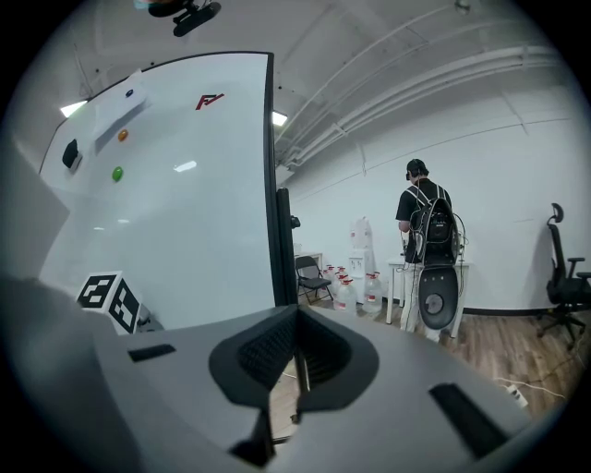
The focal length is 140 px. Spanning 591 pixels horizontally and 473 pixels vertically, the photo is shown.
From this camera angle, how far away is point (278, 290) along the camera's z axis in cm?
23.4

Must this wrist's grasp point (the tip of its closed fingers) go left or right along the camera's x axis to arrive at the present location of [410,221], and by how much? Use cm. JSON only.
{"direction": "right", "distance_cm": 83.0}

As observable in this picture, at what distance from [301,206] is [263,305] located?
3.432 metres

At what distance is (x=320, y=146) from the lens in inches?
93.37

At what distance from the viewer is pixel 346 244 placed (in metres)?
2.500

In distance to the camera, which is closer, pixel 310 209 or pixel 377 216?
pixel 377 216

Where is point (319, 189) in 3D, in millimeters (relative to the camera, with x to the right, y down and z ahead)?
(485, -1044, 3081)

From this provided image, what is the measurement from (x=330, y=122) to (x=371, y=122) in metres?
0.811

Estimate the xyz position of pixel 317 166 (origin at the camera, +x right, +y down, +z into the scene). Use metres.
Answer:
(0.462, -1.637, 3.111)

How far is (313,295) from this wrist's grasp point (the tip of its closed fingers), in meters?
2.490

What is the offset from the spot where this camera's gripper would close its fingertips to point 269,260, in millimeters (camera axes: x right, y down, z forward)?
(-42, -11, 129)

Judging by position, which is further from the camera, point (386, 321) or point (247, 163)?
point (386, 321)

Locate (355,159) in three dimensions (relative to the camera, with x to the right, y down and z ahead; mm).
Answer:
(1087, -1426, 2318)

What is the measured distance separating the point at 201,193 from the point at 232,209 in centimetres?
6.3

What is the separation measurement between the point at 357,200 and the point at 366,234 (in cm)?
63.6

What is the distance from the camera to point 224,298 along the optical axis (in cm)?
21.0

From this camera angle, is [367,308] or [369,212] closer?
[367,308]

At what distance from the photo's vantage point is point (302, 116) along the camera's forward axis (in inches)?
88.59

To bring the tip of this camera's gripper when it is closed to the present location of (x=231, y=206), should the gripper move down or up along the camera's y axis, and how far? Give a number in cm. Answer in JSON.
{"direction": "up", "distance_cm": 10.3}

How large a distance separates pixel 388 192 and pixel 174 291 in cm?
246.5

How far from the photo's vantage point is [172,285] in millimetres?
185

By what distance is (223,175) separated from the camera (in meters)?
0.222

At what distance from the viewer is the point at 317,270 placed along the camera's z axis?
8.873ft

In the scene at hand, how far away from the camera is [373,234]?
211.3 cm

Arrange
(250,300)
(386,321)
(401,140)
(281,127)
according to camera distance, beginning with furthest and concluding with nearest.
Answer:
(281,127) > (401,140) > (386,321) > (250,300)

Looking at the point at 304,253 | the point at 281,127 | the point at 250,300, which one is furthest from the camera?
the point at 304,253

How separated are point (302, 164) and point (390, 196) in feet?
8.012
